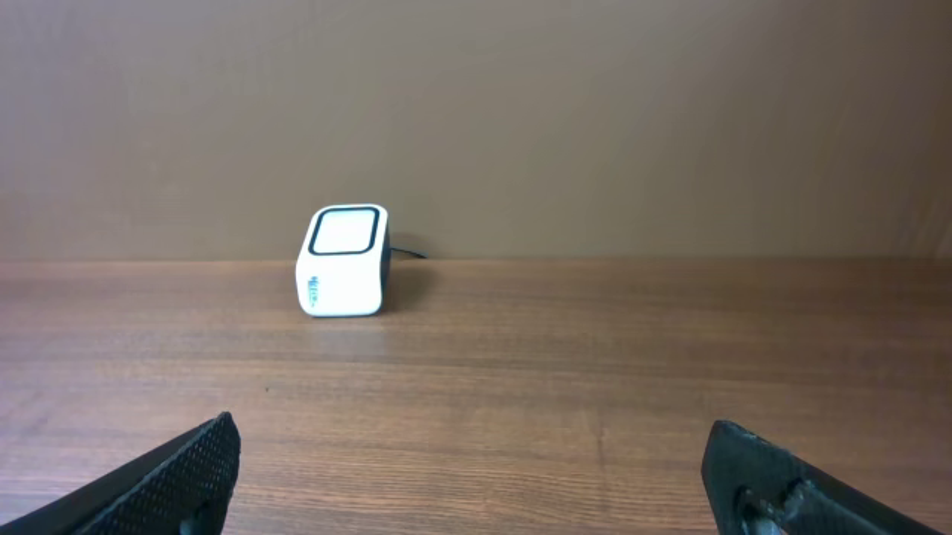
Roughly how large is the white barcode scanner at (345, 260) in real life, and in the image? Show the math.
True size ≈ 9.6 cm
Opposite edges: (298, 260), (388, 260)
Size in pixels = 388 − 298 = 90 px
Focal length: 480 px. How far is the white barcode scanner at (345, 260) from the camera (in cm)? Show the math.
Distance from the camera = focal length × true size / size in pixels = 480 × 9.6 / 90 = 51.2 cm
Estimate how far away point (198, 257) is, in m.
0.69
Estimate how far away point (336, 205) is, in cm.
57.6
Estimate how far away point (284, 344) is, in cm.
47.9
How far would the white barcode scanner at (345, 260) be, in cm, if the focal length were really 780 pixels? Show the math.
Distance from the camera = focal length × true size / size in pixels = 780 × 9.6 / 90 = 83.2 cm
